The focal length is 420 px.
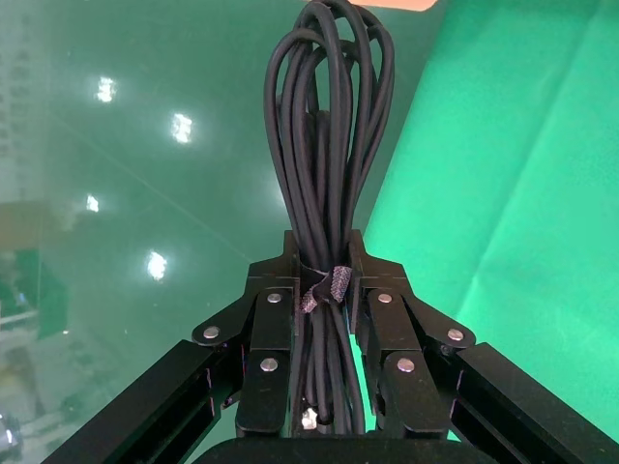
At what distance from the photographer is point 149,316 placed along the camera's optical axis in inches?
28.66

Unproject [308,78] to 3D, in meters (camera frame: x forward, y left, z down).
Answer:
(0.141, 0.001, -0.051)

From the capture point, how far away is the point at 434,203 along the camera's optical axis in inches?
15.39

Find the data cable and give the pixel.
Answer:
(328, 127)

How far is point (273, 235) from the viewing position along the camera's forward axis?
51.7 centimetres

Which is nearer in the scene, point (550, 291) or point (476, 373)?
point (476, 373)

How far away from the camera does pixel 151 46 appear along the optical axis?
23.58 inches

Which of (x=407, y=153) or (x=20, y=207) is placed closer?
(x=407, y=153)

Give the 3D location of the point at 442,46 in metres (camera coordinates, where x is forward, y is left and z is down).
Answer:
(0.364, -0.114, -0.159)

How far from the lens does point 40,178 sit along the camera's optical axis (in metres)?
0.91

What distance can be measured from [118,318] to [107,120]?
37.0 cm

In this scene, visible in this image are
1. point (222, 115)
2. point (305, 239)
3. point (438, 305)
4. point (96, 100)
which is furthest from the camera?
point (96, 100)

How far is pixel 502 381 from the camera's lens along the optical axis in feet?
0.30

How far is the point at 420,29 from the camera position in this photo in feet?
1.22

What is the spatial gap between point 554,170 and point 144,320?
667 mm

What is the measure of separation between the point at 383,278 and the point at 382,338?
35mm

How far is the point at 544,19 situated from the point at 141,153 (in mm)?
556

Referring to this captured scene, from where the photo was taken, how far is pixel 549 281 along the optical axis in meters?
0.34
